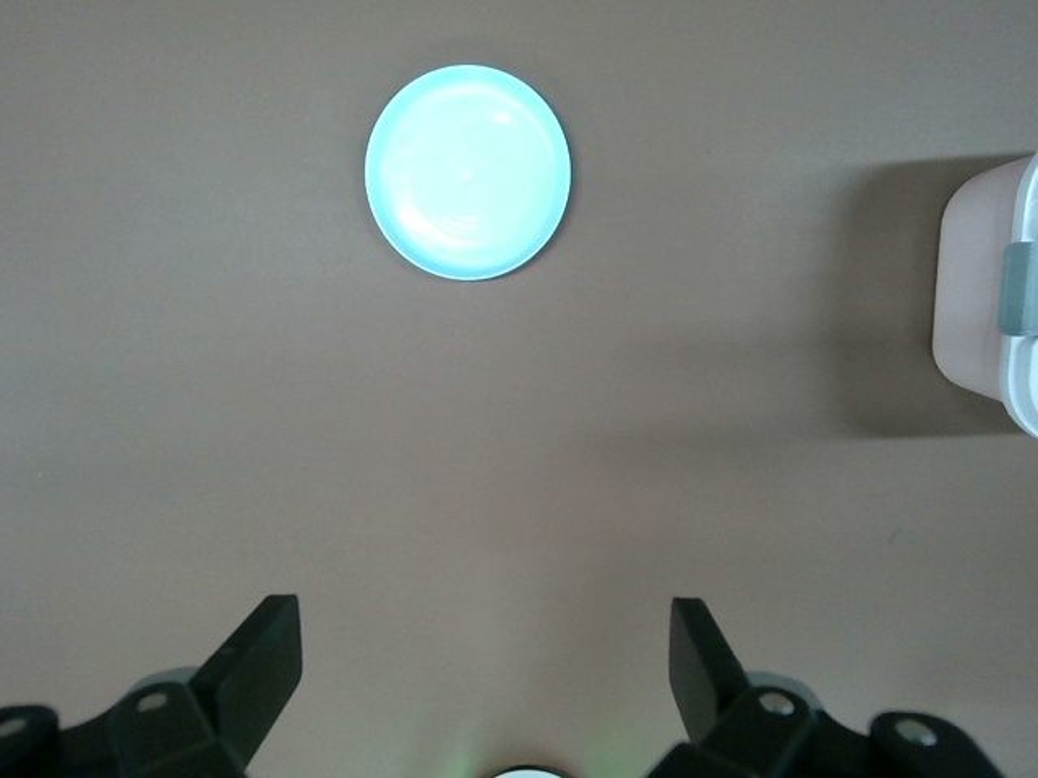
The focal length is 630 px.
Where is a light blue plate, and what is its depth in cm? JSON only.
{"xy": [466, 169], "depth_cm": 56.9}
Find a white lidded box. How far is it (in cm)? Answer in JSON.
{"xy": [990, 274], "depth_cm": 48.1}
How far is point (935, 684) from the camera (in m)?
0.66
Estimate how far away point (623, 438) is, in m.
0.62
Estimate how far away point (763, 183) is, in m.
0.57
